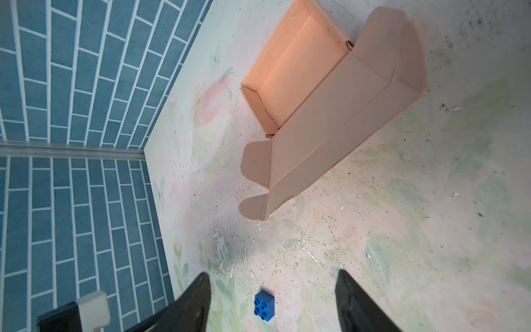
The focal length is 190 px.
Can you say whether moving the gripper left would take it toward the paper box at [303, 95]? no
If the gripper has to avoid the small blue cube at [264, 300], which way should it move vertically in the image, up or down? up
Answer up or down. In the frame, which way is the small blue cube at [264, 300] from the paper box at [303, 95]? down
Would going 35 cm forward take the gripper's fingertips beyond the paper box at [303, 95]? yes
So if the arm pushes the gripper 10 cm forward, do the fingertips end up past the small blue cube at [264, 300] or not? no
